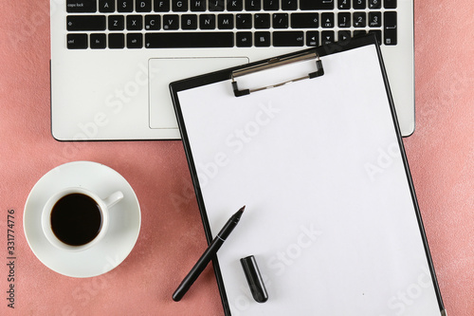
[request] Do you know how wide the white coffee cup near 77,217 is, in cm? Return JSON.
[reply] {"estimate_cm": 6.4}
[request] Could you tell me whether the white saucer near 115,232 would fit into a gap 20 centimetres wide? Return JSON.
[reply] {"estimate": true}
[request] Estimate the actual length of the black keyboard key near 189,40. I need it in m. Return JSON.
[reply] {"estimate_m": 0.091}
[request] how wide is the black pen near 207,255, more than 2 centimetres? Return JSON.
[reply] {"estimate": false}
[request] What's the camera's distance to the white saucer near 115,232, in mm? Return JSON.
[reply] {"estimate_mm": 683}
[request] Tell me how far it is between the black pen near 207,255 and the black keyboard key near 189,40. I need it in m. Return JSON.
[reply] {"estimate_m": 0.222}
